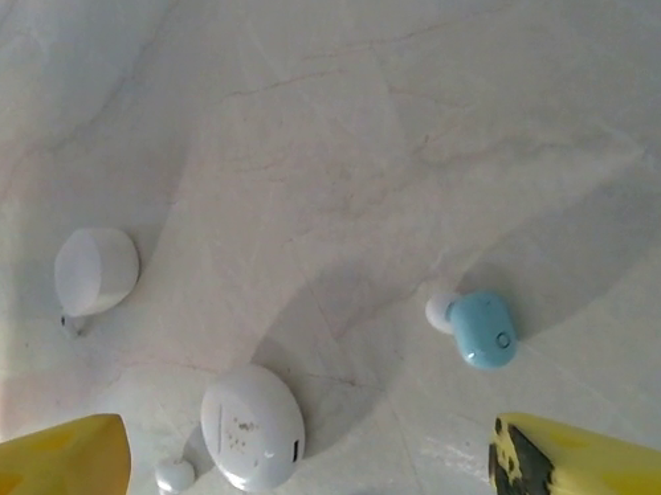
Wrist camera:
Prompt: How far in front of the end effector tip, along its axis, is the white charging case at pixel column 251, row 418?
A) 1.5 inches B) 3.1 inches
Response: B)

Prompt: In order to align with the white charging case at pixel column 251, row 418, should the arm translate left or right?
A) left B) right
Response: A)

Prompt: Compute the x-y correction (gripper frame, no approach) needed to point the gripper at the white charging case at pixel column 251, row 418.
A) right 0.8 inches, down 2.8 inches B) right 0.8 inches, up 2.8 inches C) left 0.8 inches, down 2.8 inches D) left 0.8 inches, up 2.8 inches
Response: C)

